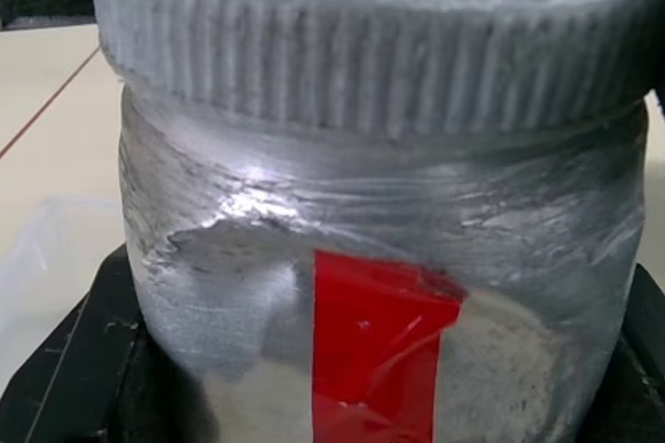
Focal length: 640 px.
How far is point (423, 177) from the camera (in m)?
0.051
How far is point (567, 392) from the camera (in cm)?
6.1
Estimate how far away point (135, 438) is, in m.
0.062
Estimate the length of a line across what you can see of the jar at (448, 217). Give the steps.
Real size ≈ 4.8 cm
Endpoints: (126, 217), (641, 217)
Apparent size = 641 − 126 = 515 px
